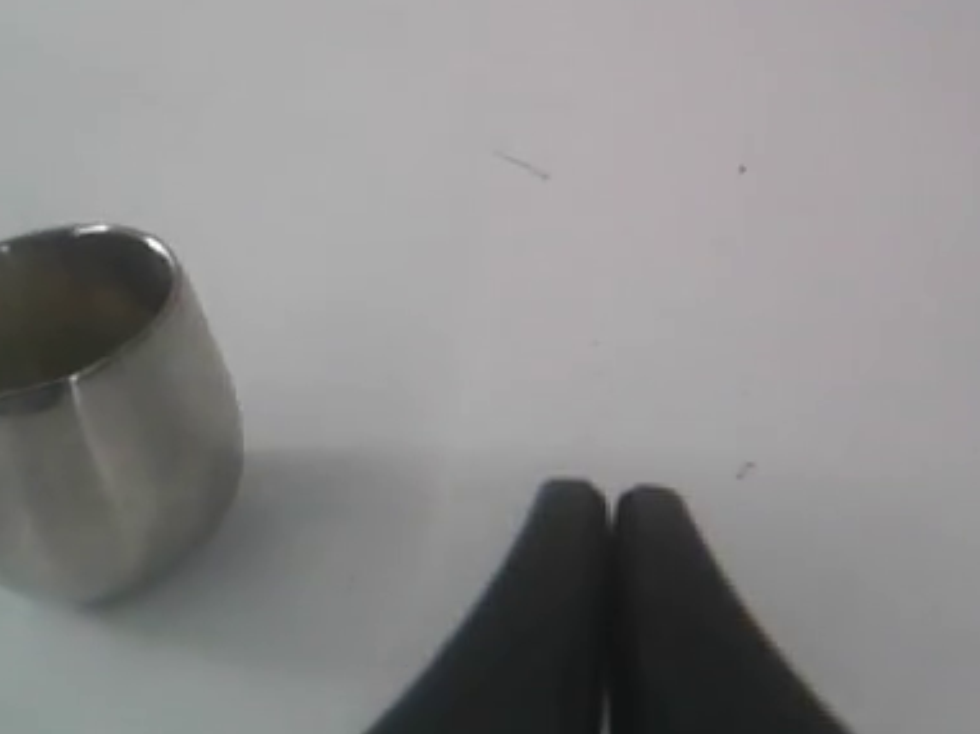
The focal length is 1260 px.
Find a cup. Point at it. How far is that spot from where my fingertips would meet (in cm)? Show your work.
Where the fingertips would meet: at (604, 579), depth ≈ 12.0 cm
Cup: at (65, 406), depth ≈ 28.7 cm
Forward = object depth - fingertip depth = 28.7 - 12.0 = 16.7 cm
Right of the fingertips ≈ -12.3 cm
Down from the fingertips ≈ 0.5 cm
Total distance = √(forward² + right² + down²) = √(16.7² + (-12.3)² + 0.5²) = 20.7 cm
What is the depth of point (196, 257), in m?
0.462
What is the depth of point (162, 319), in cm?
30.2
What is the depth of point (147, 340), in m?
0.298
